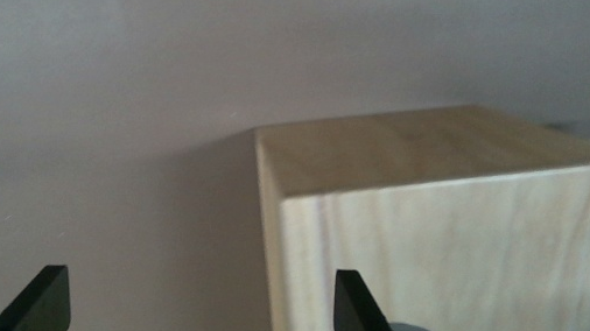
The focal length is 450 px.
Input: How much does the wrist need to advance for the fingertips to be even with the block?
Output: ~15.6 cm
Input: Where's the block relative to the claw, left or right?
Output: right
